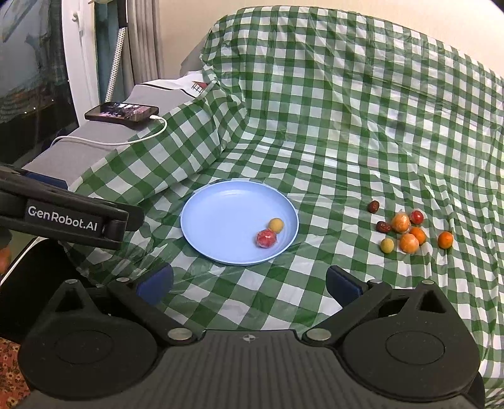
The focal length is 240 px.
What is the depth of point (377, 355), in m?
0.04
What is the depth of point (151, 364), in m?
0.04
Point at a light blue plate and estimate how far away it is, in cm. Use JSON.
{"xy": [223, 217], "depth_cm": 42.1}
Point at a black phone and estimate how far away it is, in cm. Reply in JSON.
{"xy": [126, 114], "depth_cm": 38.3}
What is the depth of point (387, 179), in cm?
53.9
